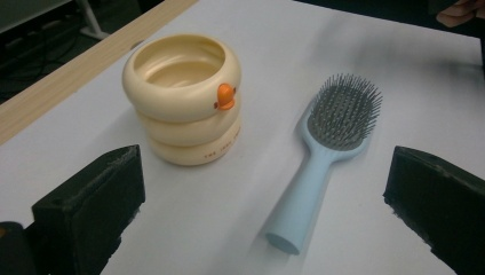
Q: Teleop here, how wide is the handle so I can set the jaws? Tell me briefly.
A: Looks like 3.0 cm.
